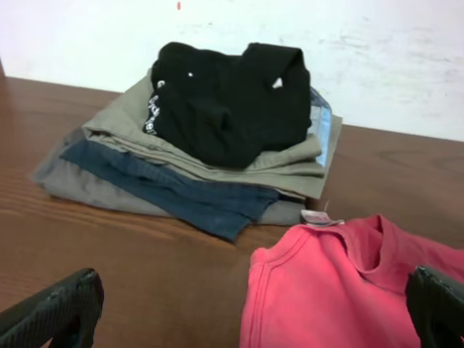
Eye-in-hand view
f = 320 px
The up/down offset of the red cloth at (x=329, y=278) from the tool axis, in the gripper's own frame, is 132 mm down.
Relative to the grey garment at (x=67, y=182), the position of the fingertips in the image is lower.
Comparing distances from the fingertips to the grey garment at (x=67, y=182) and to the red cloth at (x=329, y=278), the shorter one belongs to the red cloth.
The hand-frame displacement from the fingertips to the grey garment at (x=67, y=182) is 200 mm left, 90 mm down and 229 mm forward.
